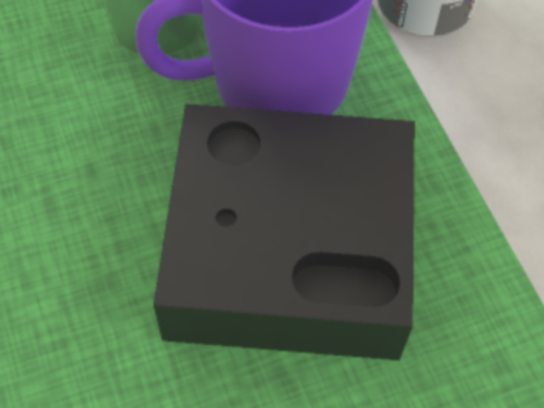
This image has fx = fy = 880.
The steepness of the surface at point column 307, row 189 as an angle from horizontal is 0 degrees.
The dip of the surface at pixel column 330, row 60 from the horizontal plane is 86 degrees.
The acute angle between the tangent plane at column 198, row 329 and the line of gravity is 0 degrees.
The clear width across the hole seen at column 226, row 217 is 1 centimeter.
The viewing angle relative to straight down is 32 degrees.
